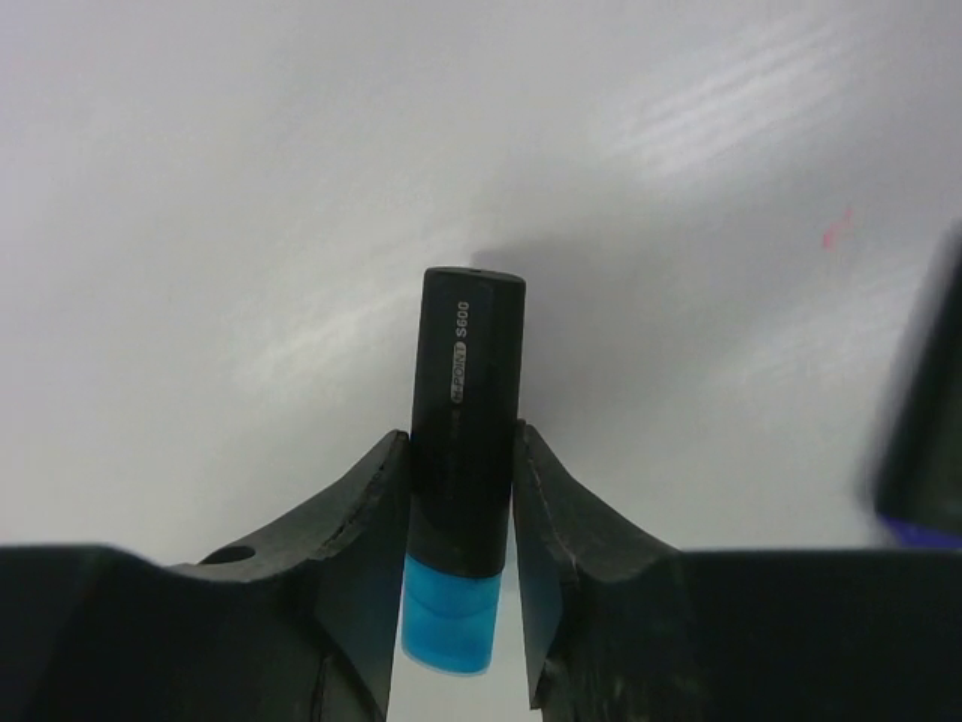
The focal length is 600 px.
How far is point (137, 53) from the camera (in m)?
0.16
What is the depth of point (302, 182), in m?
0.16
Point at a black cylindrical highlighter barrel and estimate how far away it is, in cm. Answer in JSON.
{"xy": [469, 369], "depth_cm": 13.1}
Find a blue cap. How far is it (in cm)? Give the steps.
Location: (447, 617)
Opposite edges: (439, 670), (452, 576)
Apparent span = sqrt((452 - 439)^2 + (670 - 576)^2) = 95 px
Real span: about 2.2 cm
Distance = focal length * real span / apparent span = 600 * 2.2 / 95 = 13.9 cm
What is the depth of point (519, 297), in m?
0.13
